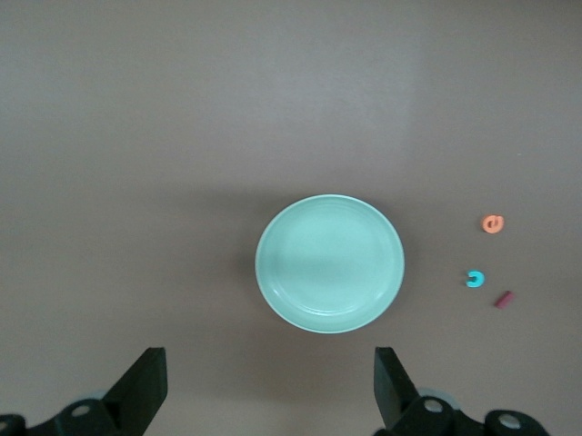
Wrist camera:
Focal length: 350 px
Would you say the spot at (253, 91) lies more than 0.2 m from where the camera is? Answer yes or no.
Yes.
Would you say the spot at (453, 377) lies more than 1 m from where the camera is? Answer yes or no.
No.
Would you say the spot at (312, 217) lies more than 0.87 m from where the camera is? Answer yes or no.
No.
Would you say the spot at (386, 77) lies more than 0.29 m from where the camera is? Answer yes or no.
Yes.
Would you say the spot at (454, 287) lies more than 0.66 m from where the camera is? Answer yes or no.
No.
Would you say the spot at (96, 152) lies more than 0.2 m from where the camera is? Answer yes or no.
Yes.
